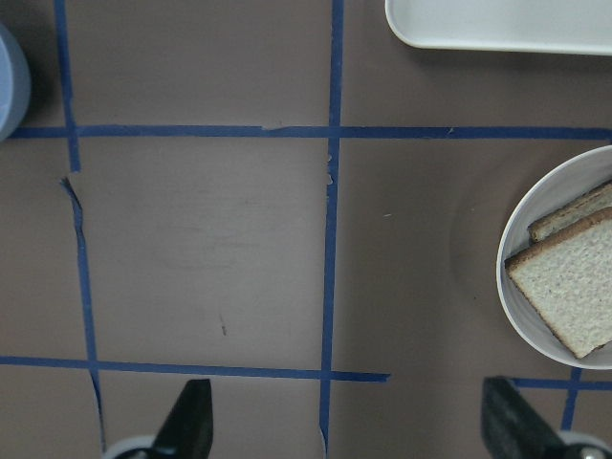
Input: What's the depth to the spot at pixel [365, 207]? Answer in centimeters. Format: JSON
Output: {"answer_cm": 37.9}
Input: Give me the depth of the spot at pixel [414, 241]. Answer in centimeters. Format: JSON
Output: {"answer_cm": 38.5}
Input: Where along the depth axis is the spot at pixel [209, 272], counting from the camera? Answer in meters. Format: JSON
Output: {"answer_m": 0.399}
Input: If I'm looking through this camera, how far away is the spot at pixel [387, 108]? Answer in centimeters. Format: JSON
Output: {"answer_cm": 36.0}
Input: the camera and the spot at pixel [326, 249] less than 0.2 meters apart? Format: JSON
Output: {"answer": false}
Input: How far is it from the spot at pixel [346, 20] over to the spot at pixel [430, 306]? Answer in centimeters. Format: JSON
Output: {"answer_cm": 25.1}
